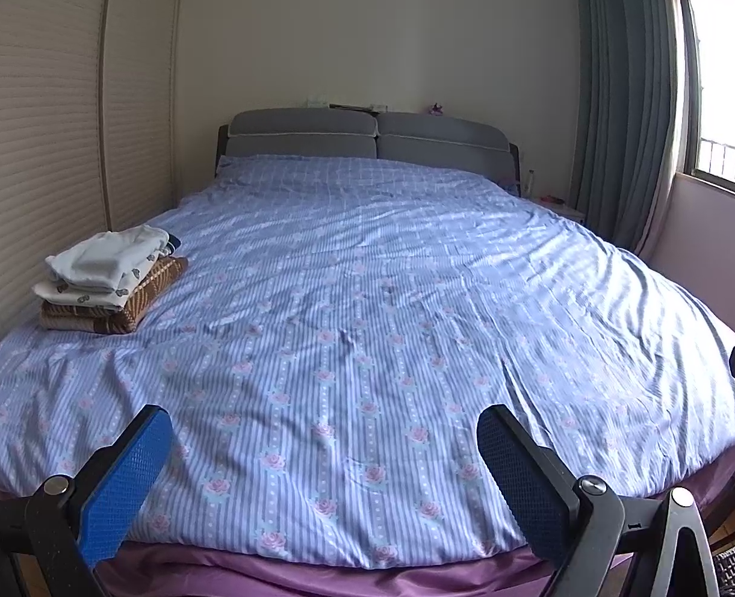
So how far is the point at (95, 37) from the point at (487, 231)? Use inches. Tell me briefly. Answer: Around 75.2 in, point to point.
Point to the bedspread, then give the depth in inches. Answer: (359, 327), 22.0 in
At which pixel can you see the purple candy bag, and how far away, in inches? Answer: I can't spot any purple candy bag.
